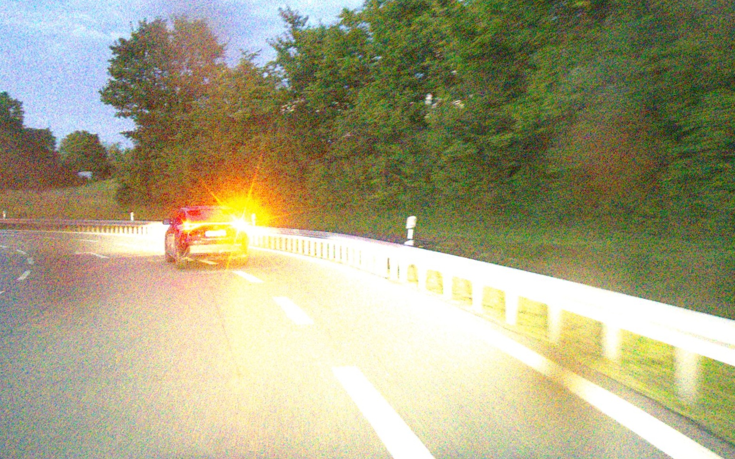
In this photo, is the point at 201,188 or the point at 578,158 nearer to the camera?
the point at 578,158

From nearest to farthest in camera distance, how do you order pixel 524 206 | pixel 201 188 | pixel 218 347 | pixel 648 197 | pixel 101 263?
pixel 218 347, pixel 648 197, pixel 524 206, pixel 101 263, pixel 201 188

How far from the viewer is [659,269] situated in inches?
427

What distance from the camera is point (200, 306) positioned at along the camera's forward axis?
1267 cm

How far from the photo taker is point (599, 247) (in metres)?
13.6

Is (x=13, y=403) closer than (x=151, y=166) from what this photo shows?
Yes

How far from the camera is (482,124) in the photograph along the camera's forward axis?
1975 cm

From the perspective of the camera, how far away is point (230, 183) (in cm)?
4111

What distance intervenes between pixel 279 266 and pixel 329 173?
12.9 meters

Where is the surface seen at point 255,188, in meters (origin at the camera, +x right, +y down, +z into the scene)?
(-5.68, -1.98, 38.65)

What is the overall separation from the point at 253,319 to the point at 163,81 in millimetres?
39357

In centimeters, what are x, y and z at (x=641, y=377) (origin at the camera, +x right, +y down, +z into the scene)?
(251, 129, 703)

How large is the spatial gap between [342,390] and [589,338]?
376 centimetres

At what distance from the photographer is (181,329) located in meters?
10.2

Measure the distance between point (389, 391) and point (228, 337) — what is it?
352 centimetres

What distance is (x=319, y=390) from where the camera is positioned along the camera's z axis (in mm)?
6694

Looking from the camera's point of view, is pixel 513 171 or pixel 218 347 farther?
pixel 513 171

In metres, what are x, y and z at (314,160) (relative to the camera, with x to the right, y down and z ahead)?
(-2.41, -2.99, 34.67)

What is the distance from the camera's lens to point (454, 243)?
17.9 meters

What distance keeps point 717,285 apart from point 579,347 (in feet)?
7.43

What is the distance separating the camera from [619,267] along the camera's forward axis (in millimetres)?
11761

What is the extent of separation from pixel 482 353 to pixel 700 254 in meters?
5.16

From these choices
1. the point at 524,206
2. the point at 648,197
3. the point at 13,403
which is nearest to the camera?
the point at 13,403
